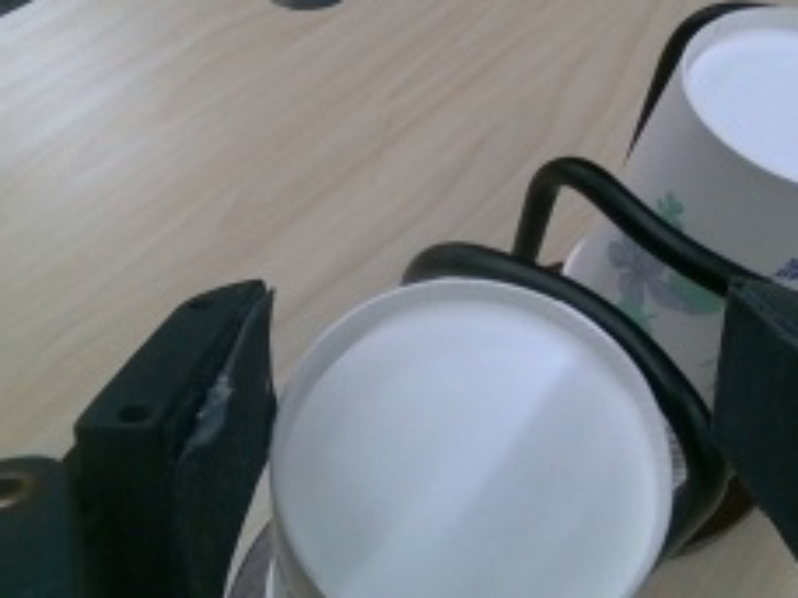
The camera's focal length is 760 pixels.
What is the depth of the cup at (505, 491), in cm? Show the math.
True size ≈ 4.4 cm
Endpoints: (274, 491), (670, 491)
Size in pixels = 670 - 274 = 396 px
Distance from the camera = focal length · true size / size in pixels = 760 · 4.4 / 396 = 8.4 cm
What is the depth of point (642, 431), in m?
0.089
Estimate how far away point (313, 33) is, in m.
0.369
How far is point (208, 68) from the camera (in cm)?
35.2
